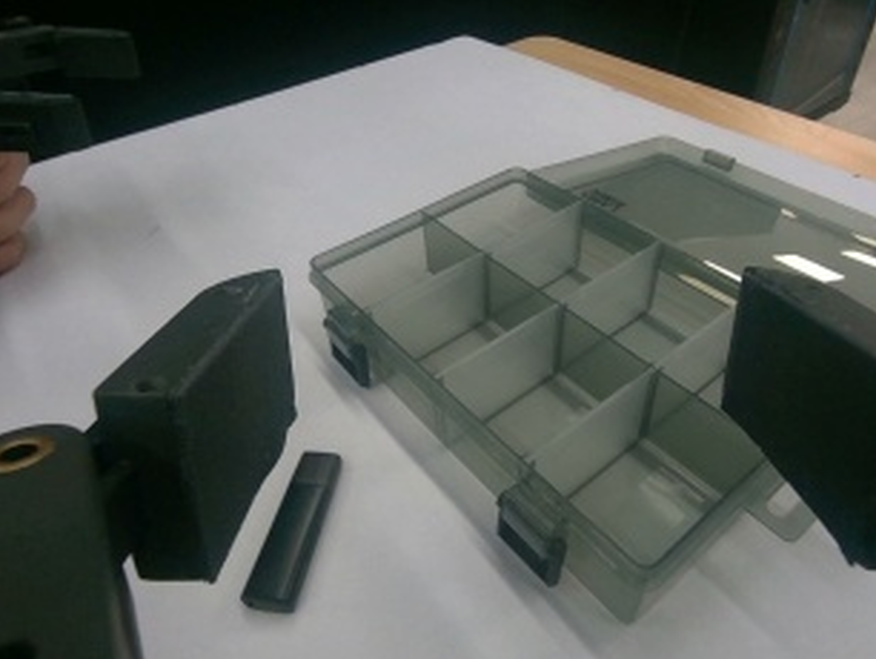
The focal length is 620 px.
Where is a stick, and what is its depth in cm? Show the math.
Pixel: (290, 531)
Endpoints: (265, 607), (331, 455)
Size in the image = sqrt((331 - 265)^2 + (607 - 455)^2) = 166 px
Physical size: about 5.9 cm
Distance = focal length * physical size / size in the image = 620 * 5.9 / 166 = 22.0 cm
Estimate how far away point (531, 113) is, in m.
0.491
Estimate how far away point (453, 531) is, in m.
0.227
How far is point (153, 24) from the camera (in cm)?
66.9
